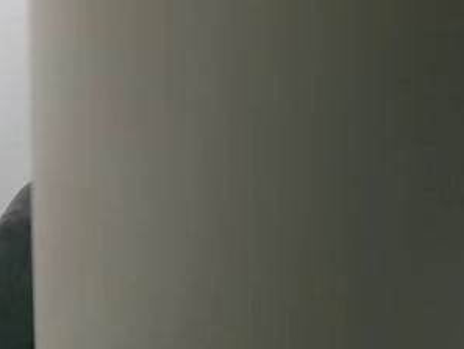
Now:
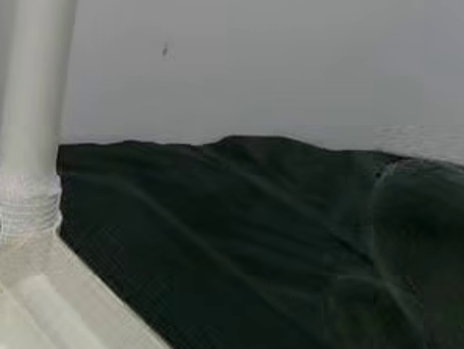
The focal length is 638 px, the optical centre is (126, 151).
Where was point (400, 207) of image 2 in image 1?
on the gripper
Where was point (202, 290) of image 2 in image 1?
out of view
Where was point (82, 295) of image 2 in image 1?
out of view
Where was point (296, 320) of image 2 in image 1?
out of view
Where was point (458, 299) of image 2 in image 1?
on the gripper
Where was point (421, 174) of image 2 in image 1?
on the gripper
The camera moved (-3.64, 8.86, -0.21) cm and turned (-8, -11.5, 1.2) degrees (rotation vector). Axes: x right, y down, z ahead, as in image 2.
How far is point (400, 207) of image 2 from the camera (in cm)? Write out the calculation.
Same point in image 1: it moves with the camera, so can't triangulate
Estimated depth ≈ 9.1 cm
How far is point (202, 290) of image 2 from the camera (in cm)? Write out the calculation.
Same point in image 1: out of view, so can't triangulate
Estimated depth ≈ 41.0 cm
